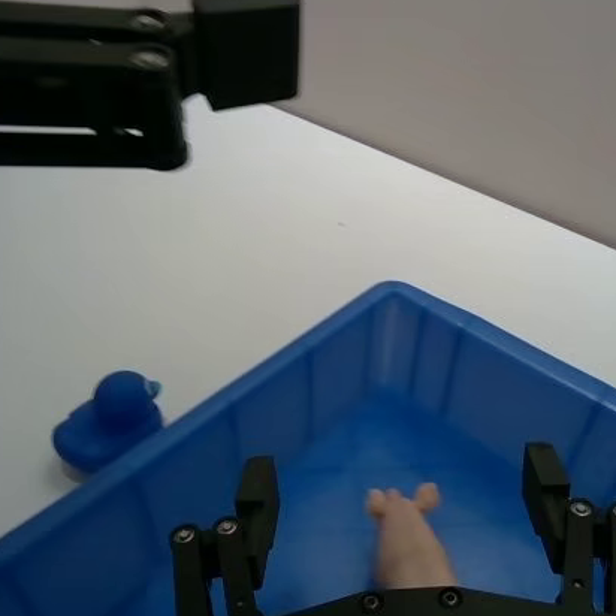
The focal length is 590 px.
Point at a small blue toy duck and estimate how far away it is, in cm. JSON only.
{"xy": [109, 419], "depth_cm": 28.0}
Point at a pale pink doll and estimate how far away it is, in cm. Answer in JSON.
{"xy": [408, 537], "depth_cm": 22.6}
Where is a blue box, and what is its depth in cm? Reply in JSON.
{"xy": [506, 383], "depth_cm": 29.3}
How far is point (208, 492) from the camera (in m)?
0.256
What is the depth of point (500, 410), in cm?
30.3
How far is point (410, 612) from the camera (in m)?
0.110
